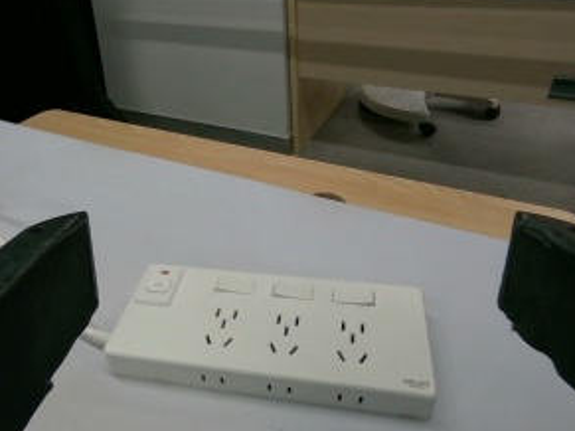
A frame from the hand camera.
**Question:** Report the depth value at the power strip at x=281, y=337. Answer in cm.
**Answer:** about 28.6 cm

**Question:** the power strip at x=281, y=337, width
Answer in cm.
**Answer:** about 8.7 cm

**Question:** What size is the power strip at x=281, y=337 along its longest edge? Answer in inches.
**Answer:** about 8.2 in

